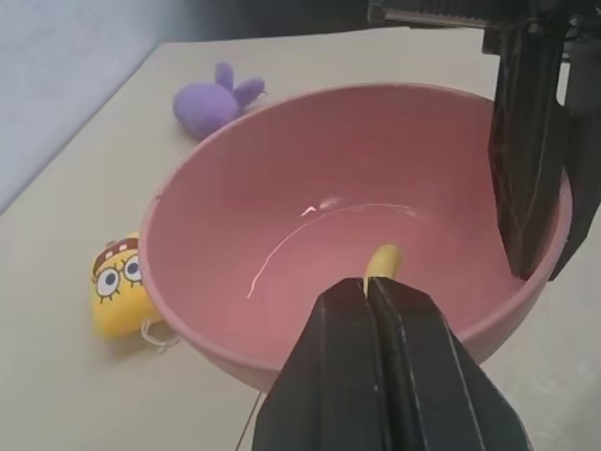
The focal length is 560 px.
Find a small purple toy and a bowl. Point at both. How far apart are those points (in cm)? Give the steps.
Small purple toy: at (205, 107), depth ≈ 55.0 cm
Bowl: at (280, 208), depth ≈ 21.2 cm
Offset in the image plane ≈ 16.8 cm
Depth offset = 55.0 - 21.2 = 33.8 cm
Total distance = √(offset in the image plane² + depth offset²) = √(16.8² + 33.8²) = 37.7 cm
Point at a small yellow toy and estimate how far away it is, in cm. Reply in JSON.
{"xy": [121, 302], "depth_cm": 35.9}
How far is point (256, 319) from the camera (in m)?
0.189
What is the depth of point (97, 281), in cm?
37.2
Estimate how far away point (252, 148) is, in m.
0.204
